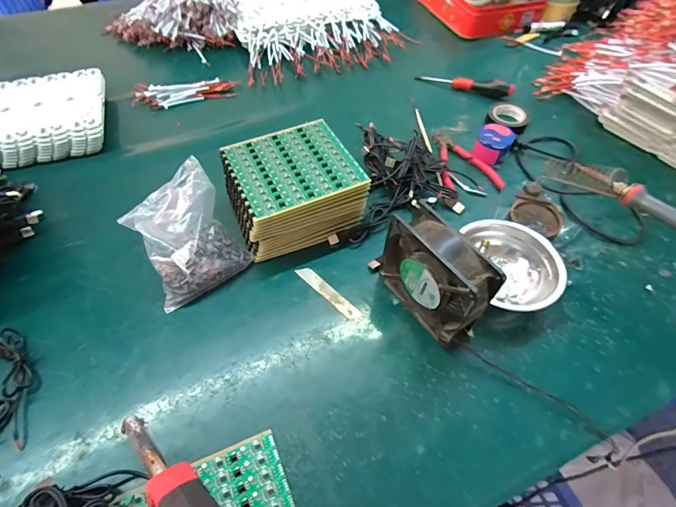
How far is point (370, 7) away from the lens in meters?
0.84

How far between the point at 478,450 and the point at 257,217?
331 mm

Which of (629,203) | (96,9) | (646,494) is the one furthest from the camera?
(646,494)

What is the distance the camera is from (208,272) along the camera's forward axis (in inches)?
17.64

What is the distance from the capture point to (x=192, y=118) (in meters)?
0.68

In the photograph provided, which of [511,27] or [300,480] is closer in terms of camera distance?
[300,480]

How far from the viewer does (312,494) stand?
33.9 cm

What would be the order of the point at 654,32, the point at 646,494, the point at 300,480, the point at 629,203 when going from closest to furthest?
1. the point at 300,480
2. the point at 629,203
3. the point at 654,32
4. the point at 646,494

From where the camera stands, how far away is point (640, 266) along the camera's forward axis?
1.650ft

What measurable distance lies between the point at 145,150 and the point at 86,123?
0.10 meters

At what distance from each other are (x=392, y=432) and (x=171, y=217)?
356 mm

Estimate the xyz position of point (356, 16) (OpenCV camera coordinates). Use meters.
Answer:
(0.038, -0.517, 0.823)

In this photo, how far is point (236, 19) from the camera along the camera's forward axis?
0.80 meters

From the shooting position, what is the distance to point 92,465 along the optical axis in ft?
1.15

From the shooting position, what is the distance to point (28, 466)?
34.1cm

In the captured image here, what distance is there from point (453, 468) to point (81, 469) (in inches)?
13.93

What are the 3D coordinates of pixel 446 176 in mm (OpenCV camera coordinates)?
(164, -117, 582)

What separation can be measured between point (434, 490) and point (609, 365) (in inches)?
9.46

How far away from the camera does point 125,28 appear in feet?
2.60

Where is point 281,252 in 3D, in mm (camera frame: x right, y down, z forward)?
(-76, -1, 497)

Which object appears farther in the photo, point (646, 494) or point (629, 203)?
point (646, 494)

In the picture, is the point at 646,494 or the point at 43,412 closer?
the point at 43,412

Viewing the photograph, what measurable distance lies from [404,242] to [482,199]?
0.790 ft
